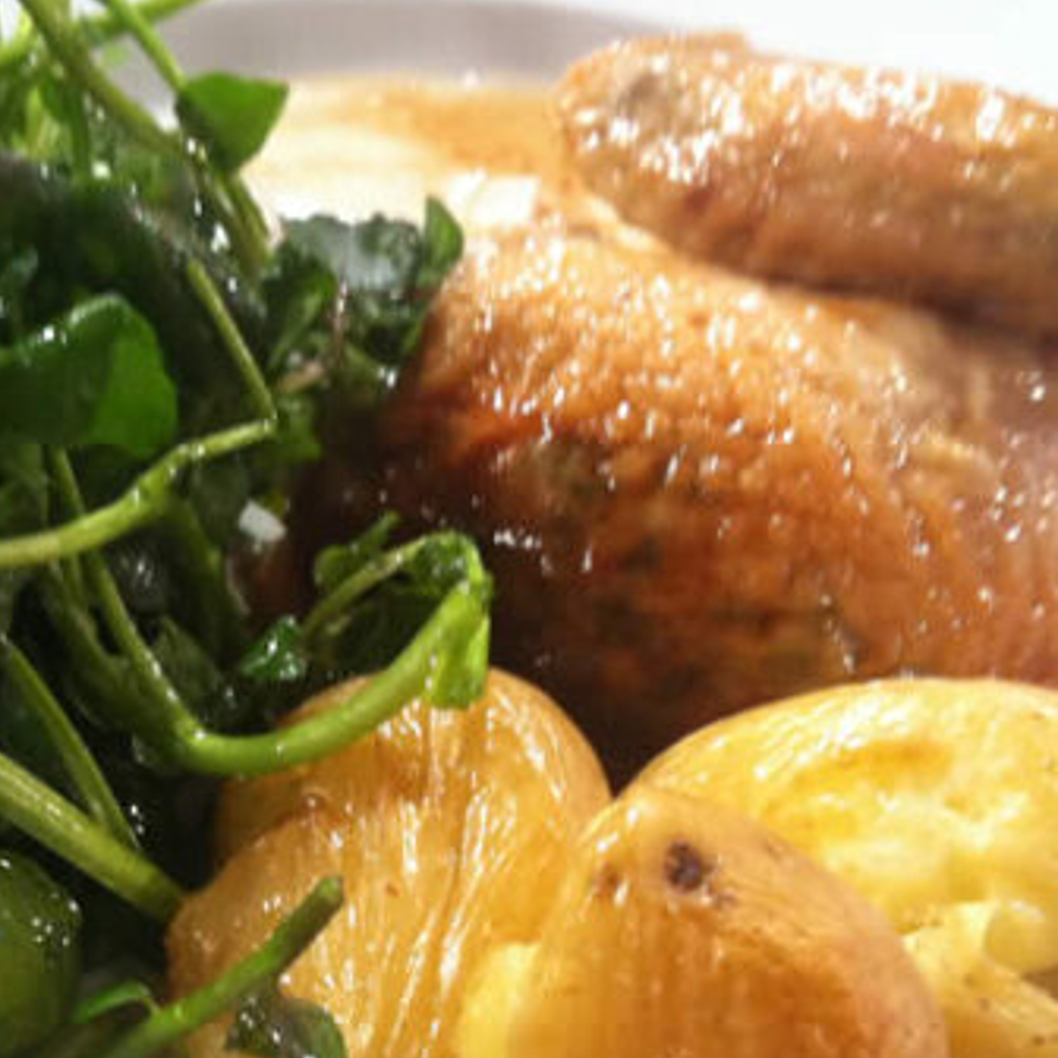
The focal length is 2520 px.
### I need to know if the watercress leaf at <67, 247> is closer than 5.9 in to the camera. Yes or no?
no

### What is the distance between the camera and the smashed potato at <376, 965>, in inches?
9.4 in

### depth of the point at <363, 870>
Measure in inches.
9.7 in

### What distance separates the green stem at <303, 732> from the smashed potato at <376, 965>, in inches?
1.0 in

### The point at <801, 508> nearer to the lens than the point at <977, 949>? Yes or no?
no

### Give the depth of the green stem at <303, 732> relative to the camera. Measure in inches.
9.8 in

